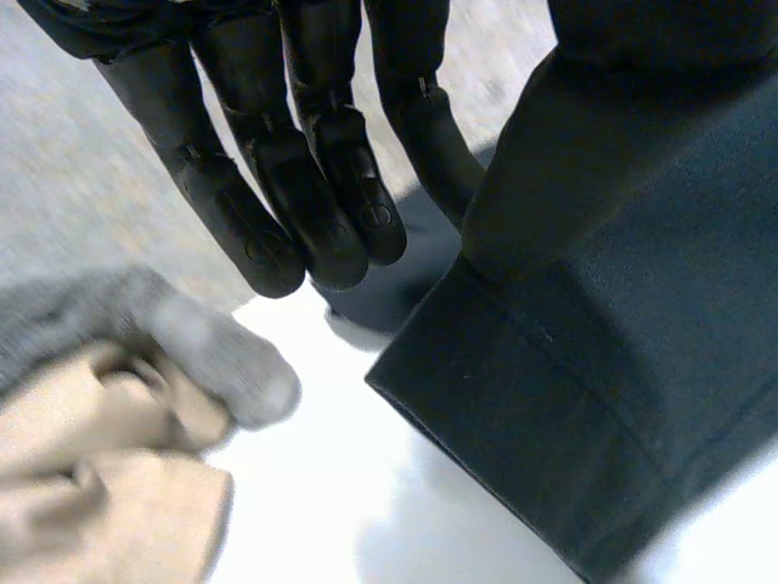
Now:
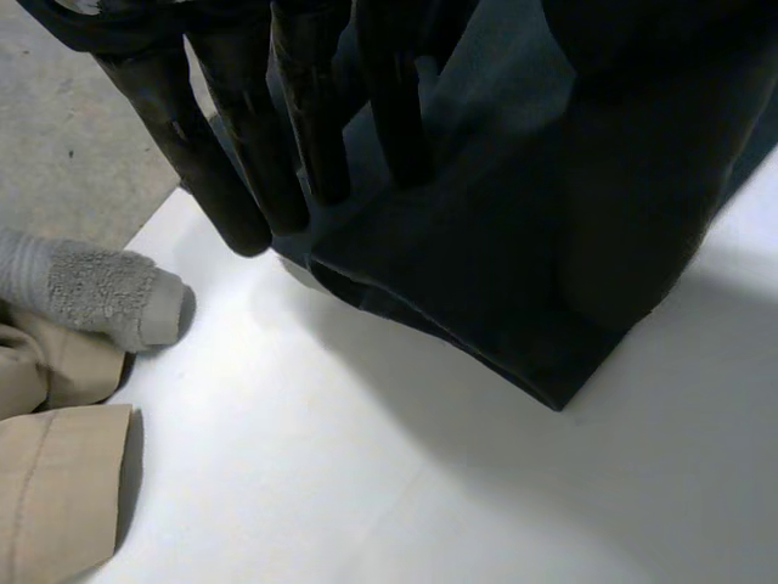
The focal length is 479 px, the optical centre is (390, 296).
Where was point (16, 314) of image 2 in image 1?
[161, 360]
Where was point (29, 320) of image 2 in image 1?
[170, 369]
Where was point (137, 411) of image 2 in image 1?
[232, 474]
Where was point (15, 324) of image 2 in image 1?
[158, 368]
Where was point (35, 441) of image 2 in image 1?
[158, 476]
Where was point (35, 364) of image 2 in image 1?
[167, 408]
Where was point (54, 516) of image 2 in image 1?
[159, 546]
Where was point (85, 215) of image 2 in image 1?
[215, 279]
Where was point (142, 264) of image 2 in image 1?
[272, 351]
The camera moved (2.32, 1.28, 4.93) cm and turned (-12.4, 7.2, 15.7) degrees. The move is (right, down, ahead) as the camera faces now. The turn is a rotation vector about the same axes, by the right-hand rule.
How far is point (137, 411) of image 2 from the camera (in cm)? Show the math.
Same point in image 1: (232, 474)
Lens distortion: small
With the camera's turn undone = (232, 474) rotated by (12.4, -7.2, -15.7) degrees = (216, 412)
Shift in x = 216 - 137 = 79 px
Pixels from centre = 216 - 390 = -174 px
Depth = (focal length * move right - pixels from centre * move ahead) / shift = (479 * 2.32 - (-174) * 4.93) / 79 = (1111.28 - (-857.82)) / 79 = 1969.1 / 79 = 24.9 cm
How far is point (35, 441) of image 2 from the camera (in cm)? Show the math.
Same point in image 1: (158, 476)
Lens distortion: small
With the camera's turn undone = (158, 476) rotated by (12.4, -7.2, -15.7) degrees = (144, 436)
Shift in x = 144 - 35 = 109 px
Pixels from centre = 144 - 390 = -246 px
Depth = (focal length * move right - pixels from centre * move ahead) / shift = (479 * 2.32 - (-246) * 4.93) / 109 = (1111.28 - (-1212.78)) / 109 = 2324.06 / 109 = 21.3 cm
